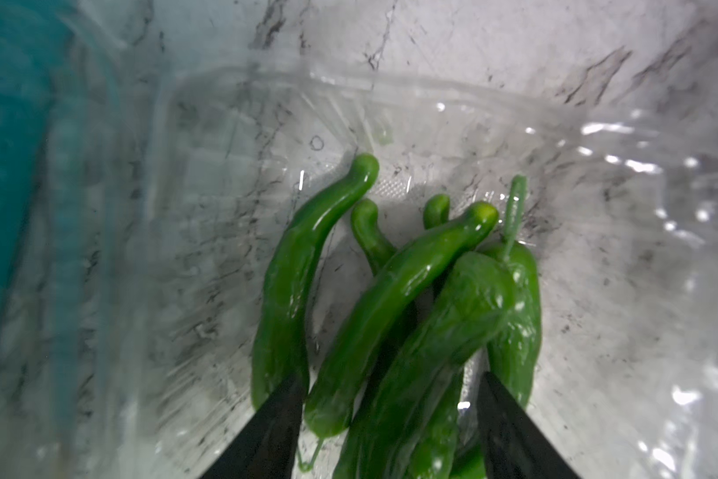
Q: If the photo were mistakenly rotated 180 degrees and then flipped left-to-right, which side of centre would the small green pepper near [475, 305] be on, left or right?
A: Right
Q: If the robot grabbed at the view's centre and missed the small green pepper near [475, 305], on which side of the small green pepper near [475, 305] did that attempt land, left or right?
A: Left
